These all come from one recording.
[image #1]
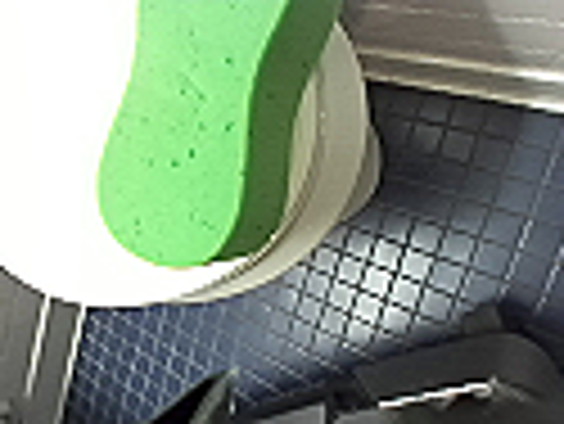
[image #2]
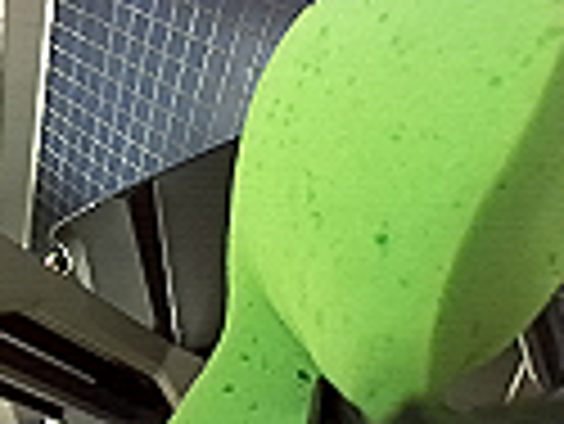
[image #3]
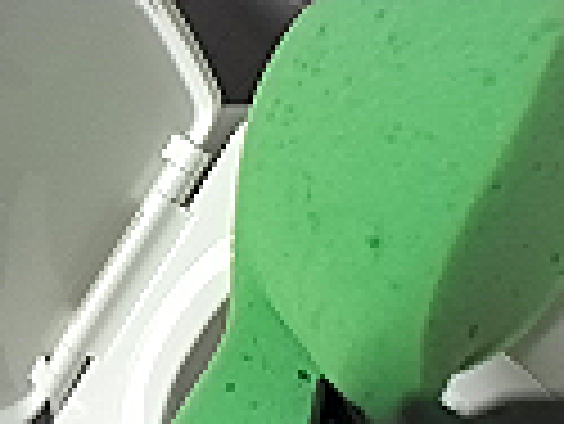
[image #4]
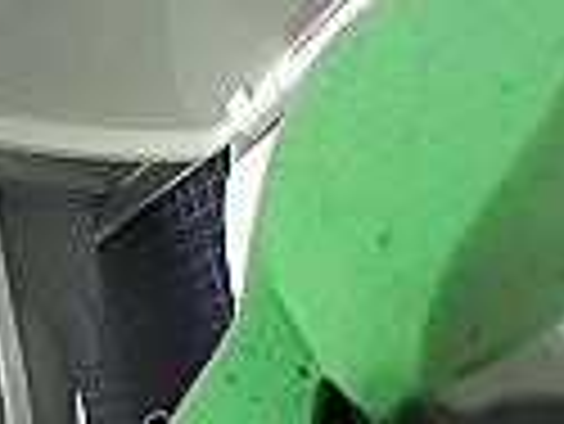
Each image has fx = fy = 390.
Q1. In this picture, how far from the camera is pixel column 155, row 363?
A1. 104.7cm.

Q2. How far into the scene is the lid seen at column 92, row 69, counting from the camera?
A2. 22.2cm.

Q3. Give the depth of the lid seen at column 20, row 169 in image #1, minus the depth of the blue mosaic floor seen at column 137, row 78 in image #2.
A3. -44.0cm.

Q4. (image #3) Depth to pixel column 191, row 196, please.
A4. 29.5cm.

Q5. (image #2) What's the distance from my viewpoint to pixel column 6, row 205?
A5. 110.9cm.

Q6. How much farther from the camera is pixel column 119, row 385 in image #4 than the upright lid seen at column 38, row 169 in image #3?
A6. 89.7cm.

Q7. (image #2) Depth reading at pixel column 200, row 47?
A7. 74.5cm.

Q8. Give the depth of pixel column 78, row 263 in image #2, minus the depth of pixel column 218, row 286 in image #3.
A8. 33.0cm.

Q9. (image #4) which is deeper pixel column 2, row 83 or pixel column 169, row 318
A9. Pixel column 169, row 318.

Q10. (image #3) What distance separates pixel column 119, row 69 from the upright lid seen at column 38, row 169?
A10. 8.1cm.

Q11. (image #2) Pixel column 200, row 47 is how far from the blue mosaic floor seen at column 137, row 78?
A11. 18.7cm.

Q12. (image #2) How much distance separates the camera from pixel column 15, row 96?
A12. 99.0cm.

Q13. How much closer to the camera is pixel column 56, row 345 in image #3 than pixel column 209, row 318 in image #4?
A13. 62.9cm.

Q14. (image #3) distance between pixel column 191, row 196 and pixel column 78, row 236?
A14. 8.3cm.

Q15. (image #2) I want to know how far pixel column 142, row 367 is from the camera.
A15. 33.6cm.

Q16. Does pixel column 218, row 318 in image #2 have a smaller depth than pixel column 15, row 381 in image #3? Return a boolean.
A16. False

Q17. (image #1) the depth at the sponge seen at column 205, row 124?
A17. 22.5cm.

